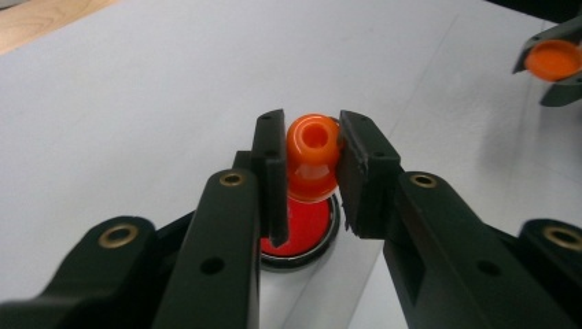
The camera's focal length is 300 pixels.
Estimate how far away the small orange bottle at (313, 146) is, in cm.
10.6
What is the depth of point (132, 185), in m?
0.19
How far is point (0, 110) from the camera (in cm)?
20.8
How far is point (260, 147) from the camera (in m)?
0.08
